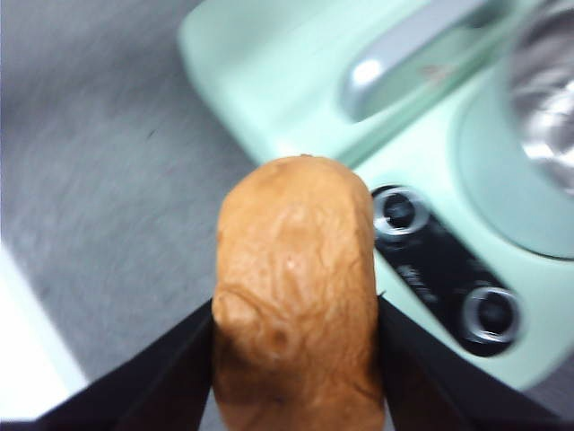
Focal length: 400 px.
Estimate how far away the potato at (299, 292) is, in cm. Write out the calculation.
Actual size ≈ 4.4 cm
Edges: (213, 294), (375, 292)
Size in pixels = √((375 − 213)² + (294 − 292)²) = 162 px
Depth = focal length × actual size / size in pixels = 400 × 4.4 / 162 = 10.9 cm
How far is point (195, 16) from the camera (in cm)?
30.5
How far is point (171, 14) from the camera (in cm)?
42.0
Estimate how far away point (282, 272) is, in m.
0.104
